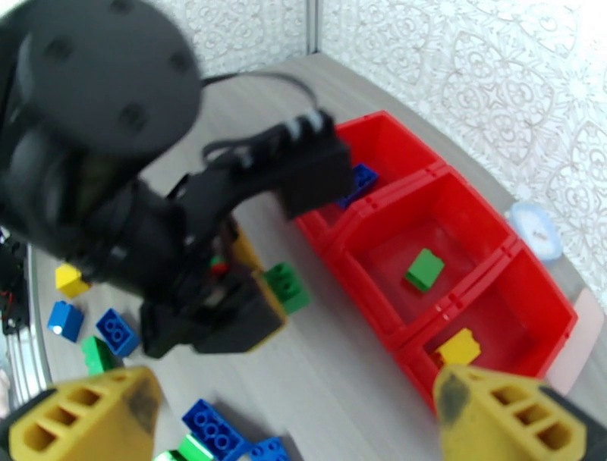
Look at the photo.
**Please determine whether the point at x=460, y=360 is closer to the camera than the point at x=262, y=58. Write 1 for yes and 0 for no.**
1

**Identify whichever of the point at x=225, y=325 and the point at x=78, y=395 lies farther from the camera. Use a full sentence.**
Comparing the point at x=225, y=325 with the point at x=78, y=395, the object at greater depth is the point at x=225, y=325.

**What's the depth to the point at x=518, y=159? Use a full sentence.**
Looking through the camera, the point at x=518, y=159 is about 40.1 cm away.

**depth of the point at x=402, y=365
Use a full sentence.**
The distance between the lens and the point at x=402, y=365 is 25.6 cm.

